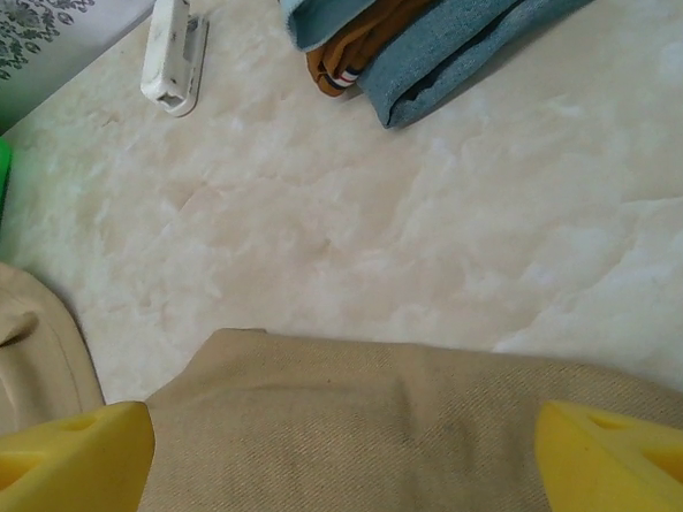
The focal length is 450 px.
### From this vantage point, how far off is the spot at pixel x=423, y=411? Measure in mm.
Its depth is about 185 mm.

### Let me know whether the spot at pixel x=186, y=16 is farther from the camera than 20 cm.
Yes.

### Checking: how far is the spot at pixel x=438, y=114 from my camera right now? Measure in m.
Roughly 0.254 m.

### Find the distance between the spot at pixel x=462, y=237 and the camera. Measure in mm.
Maybe 225 mm.

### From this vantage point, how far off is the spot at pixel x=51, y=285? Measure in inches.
I'd say 16.1 in.

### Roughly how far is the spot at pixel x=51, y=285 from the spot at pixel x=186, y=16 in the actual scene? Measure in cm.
approx 26.8 cm

